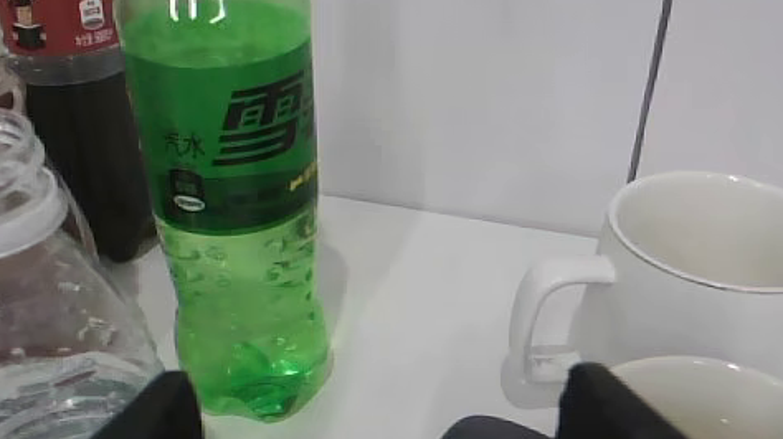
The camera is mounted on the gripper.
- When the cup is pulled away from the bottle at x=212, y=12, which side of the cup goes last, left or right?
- left
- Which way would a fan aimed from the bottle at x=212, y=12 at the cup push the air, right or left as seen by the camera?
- right
